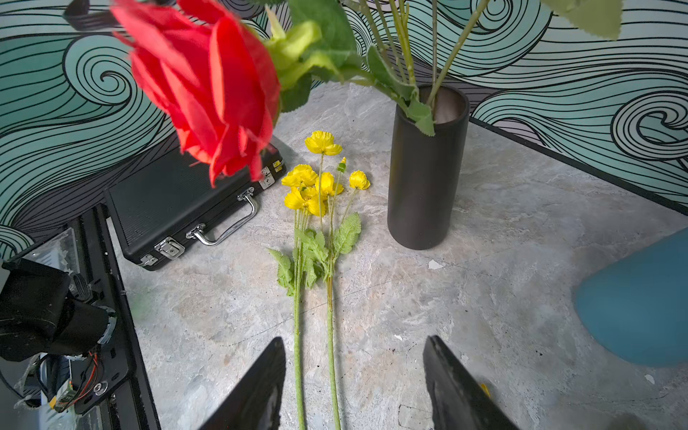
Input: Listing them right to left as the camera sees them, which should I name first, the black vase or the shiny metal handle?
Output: the black vase
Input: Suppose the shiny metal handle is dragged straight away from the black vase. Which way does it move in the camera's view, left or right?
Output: left
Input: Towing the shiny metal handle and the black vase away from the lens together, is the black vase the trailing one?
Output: yes
